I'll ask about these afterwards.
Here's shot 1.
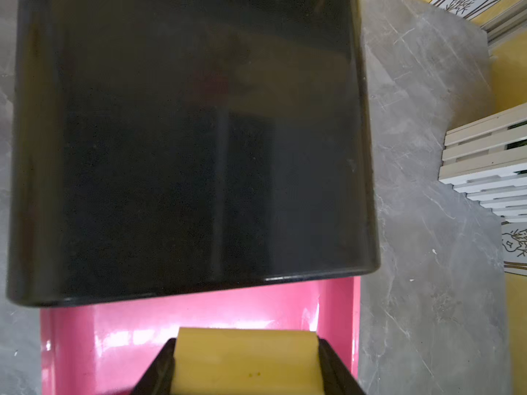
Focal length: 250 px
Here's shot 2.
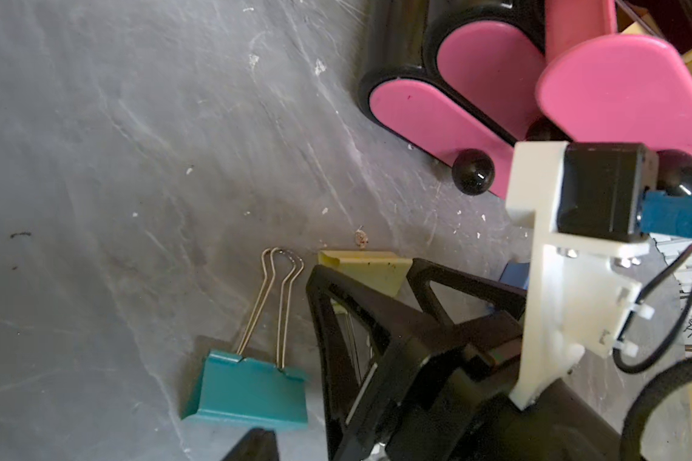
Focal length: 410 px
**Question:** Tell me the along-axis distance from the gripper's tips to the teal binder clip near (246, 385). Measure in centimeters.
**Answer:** About 6.9 cm.

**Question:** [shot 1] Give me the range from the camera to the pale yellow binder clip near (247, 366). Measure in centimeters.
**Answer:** I'd estimate 7.4 cm.

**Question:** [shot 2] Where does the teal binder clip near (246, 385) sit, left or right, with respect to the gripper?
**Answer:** Left, judging by the image.

